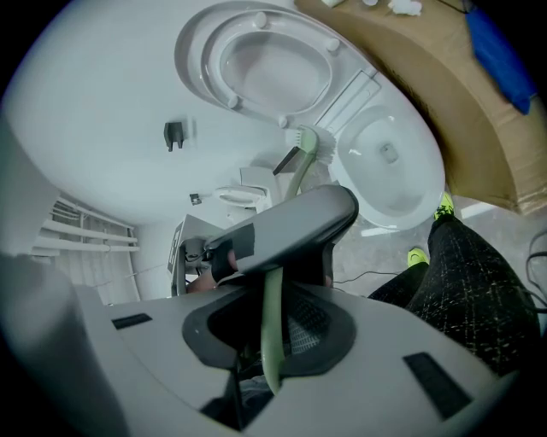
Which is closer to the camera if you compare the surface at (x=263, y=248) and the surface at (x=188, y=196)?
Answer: the surface at (x=263, y=248)
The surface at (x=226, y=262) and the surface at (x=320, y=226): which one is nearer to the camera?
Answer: the surface at (x=320, y=226)
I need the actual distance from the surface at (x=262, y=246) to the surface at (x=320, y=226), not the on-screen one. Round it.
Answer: 3 centimeters
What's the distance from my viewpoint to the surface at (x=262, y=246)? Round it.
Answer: 7 centimeters
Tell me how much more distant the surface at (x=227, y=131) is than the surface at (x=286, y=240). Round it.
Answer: 73 centimeters
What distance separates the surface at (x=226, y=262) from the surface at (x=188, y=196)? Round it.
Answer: 193 centimeters
